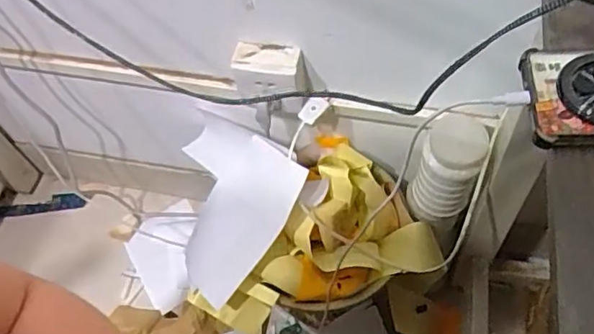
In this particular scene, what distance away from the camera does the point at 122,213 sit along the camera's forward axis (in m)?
1.15

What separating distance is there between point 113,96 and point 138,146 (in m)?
0.14

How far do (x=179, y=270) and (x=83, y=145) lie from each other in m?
0.29

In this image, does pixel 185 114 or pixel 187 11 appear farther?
pixel 185 114

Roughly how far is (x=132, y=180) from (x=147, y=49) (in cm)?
43.5

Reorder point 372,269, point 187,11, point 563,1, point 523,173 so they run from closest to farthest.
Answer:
point 563,1 < point 523,173 < point 187,11 < point 372,269

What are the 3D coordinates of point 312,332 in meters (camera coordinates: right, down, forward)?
(0.028, 0.292, 1.006)

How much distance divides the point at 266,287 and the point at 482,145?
0.35 metres

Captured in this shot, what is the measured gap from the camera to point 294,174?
0.74 m

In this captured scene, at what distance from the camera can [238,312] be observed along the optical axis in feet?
2.63

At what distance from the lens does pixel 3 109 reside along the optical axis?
1032 mm

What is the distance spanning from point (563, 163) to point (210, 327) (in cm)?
78.6

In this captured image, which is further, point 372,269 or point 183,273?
point 183,273

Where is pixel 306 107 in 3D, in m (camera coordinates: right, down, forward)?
(0.012, -0.078, 0.742)

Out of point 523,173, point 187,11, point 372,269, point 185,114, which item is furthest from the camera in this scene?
point 185,114

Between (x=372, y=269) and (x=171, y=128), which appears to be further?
(x=171, y=128)

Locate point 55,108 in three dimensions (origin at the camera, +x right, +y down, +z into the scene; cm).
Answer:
(-41.1, -10.0, 98.8)

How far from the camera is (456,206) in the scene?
0.78m

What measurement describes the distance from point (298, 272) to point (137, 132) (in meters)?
0.40

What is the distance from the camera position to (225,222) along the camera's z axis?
2.695 ft

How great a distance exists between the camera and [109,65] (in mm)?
833

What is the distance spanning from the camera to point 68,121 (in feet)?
3.34

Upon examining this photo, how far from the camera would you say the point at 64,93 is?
0.94m
